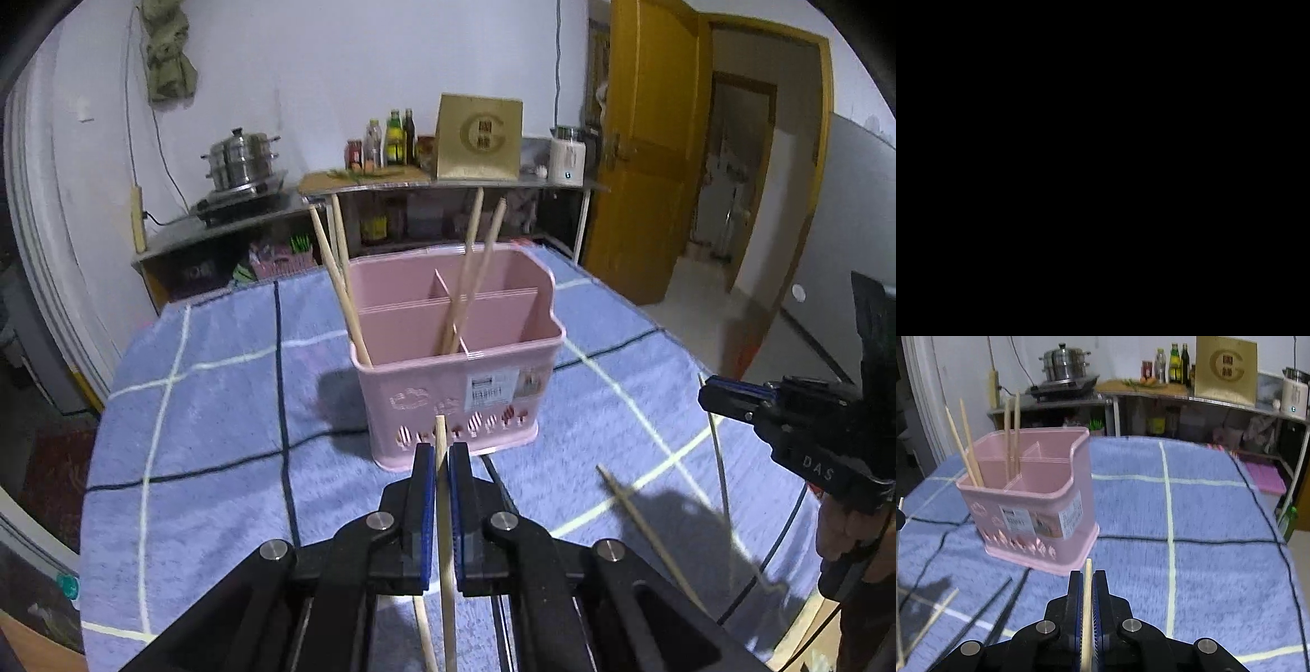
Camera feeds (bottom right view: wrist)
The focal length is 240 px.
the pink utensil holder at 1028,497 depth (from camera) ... 21.5 cm
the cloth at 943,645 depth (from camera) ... 18.8 cm
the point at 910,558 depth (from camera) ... 29.2 cm
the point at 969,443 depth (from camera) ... 26.1 cm
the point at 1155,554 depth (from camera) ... 28.4 cm
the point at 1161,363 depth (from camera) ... 125.7 cm
